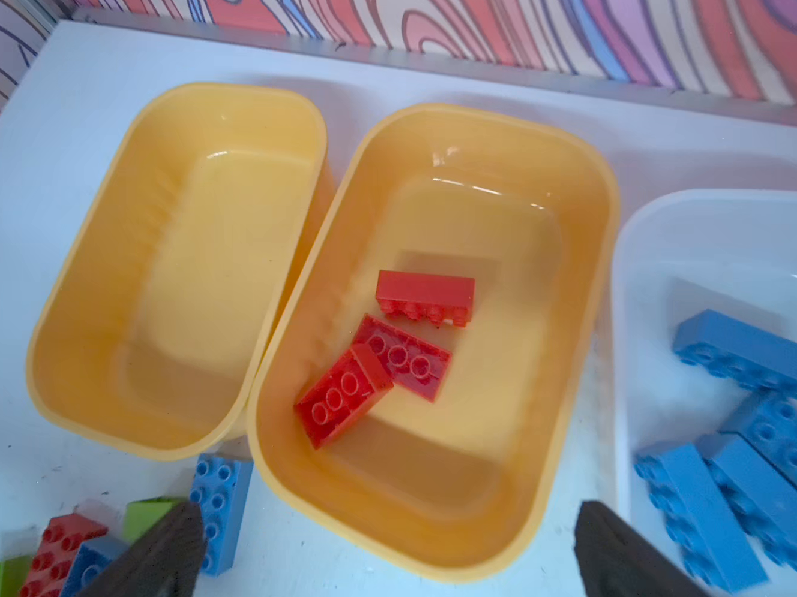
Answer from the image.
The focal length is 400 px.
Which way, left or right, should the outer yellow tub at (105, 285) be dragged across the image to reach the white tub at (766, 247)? Right.
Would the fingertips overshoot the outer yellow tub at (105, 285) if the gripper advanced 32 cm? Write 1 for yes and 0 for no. 1
